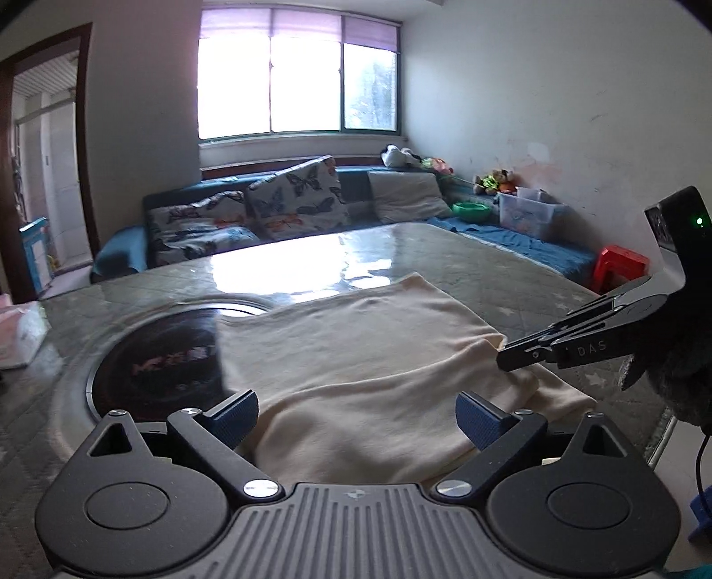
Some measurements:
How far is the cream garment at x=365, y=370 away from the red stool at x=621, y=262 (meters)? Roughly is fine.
roughly 1.73 m
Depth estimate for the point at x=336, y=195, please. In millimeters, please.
Roughly 2099 mm from the viewpoint.
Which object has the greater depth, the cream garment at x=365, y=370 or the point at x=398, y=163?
The point at x=398, y=163 is further away.
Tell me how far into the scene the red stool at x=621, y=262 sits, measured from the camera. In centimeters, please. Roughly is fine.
The camera is 131 cm from the red stool at x=621, y=262.
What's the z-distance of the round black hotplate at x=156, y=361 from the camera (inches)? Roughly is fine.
The camera is 12 in from the round black hotplate at x=156, y=361.
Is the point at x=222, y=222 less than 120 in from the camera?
yes
